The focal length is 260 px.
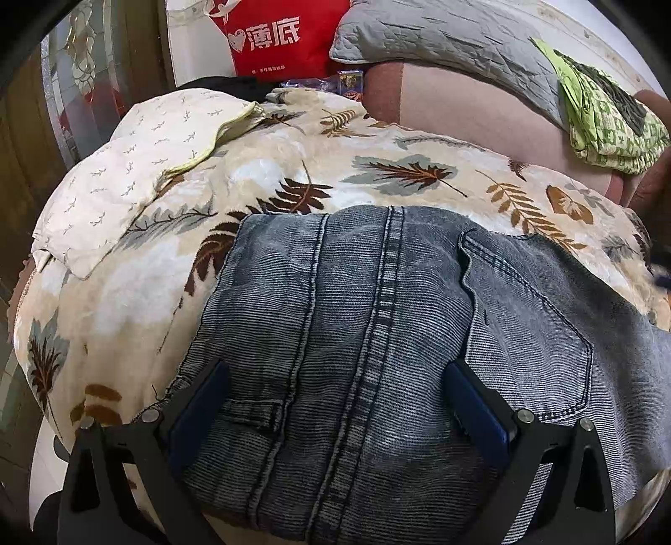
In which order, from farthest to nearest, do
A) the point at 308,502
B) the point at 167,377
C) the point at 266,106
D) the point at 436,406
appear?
1. the point at 266,106
2. the point at 167,377
3. the point at 436,406
4. the point at 308,502

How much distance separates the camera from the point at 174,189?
0.265m

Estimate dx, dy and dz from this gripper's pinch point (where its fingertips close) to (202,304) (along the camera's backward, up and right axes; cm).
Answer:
(-0.7, 2.5, -7.8)

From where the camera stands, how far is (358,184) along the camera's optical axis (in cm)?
26.4

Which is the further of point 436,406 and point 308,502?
point 436,406

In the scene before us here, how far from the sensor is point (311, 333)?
0.364 ft

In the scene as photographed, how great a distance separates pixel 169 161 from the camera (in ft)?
0.935

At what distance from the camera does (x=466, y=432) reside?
8.3 cm

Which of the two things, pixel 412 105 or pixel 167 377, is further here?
pixel 412 105

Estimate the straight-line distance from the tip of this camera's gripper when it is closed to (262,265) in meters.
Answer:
0.062

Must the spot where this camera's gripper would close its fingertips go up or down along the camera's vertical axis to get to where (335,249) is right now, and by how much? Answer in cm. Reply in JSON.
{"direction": "up", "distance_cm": 5.5}

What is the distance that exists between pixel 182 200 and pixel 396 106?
1.653 ft

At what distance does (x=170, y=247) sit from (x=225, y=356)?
136mm

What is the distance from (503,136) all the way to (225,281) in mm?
637

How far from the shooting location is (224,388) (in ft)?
0.312

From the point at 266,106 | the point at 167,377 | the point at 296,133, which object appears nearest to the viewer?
the point at 167,377

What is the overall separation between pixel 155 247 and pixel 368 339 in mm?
202

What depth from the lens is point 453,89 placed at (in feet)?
1.330

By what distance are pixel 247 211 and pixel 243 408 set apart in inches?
5.86

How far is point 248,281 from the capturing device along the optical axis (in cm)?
13.6

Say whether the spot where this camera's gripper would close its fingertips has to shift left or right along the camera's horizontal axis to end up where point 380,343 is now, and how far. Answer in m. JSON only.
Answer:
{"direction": "right", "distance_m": 0.019}

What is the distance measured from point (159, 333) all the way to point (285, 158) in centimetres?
21.0

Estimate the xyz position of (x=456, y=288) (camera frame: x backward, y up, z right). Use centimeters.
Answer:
(-12.1, 0.0, 6.2)

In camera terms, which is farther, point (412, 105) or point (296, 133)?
point (412, 105)

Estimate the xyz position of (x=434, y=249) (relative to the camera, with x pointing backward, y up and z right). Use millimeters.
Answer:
(-133, 21, 55)

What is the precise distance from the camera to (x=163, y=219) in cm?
22.1

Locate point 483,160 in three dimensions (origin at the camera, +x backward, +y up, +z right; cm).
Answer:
(-35.4, 22.1, 25.9)
